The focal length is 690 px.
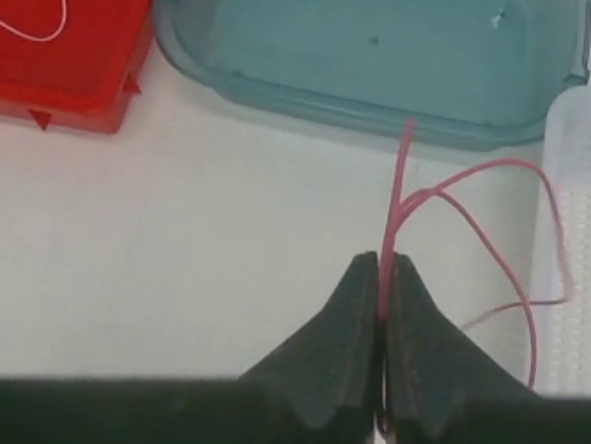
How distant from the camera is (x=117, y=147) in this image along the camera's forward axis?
63.1 centimetres

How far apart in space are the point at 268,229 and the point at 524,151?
0.806 ft

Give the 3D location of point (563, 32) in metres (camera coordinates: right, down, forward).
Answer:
(0.248, -0.175, 0.605)

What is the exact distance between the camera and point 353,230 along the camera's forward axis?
0.599m

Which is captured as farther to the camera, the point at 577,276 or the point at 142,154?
the point at 142,154

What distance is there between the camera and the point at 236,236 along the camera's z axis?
1.969ft

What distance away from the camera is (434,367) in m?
0.084

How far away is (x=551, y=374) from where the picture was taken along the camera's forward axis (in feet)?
1.794

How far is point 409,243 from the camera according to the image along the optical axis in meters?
0.593

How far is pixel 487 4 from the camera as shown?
26.71 inches

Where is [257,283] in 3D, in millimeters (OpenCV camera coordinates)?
(-29, 50, 586)

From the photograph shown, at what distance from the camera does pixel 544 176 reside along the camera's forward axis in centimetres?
49.7

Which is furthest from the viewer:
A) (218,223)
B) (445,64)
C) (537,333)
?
(445,64)

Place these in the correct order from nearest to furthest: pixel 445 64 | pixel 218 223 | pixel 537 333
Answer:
pixel 537 333
pixel 218 223
pixel 445 64

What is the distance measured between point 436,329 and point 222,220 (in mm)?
514

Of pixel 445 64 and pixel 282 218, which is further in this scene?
pixel 445 64

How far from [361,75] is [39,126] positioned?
0.291 m

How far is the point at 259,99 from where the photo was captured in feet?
1.932

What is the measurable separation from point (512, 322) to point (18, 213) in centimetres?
42.4

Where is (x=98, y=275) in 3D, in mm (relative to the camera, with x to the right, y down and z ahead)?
(-158, 42, 593)

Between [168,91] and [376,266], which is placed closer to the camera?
[376,266]

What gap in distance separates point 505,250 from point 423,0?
27.0 cm

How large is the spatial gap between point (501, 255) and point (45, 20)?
0.471m
